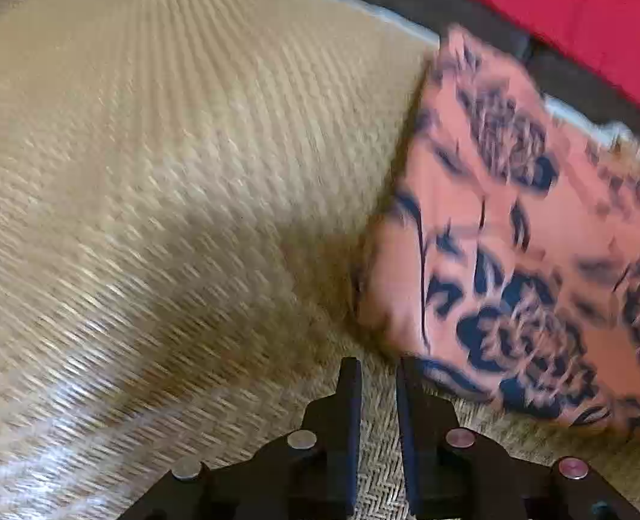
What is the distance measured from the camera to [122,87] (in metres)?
0.168

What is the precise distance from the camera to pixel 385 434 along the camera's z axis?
116 mm

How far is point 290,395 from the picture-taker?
0.389ft

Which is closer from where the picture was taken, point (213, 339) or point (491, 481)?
point (491, 481)

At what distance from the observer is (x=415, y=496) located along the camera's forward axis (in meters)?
0.063

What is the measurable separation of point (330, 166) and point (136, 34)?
0.181m

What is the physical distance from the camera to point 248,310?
0.419ft

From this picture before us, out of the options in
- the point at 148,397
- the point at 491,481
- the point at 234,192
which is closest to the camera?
the point at 491,481

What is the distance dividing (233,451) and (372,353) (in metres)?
0.061

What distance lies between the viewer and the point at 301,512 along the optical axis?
2.48 inches

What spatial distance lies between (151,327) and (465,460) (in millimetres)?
103

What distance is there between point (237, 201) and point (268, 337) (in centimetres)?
5.5

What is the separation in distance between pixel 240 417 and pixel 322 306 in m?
0.050

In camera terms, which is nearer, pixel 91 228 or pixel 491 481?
pixel 491 481

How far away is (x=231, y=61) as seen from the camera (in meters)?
0.184

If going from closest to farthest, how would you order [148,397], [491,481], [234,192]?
[491,481] < [148,397] < [234,192]

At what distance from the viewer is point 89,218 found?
5.03 inches

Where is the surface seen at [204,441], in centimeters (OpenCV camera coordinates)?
(-3.9, 5.8, 10.6)

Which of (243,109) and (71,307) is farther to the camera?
(243,109)

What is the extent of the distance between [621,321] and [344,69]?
0.198m

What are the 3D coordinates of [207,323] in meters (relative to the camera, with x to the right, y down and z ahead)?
(-0.039, 0.021, 0.122)

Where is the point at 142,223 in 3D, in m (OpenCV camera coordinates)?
(-0.069, -0.014, 0.130)

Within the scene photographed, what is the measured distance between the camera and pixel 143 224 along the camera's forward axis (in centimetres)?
13.0
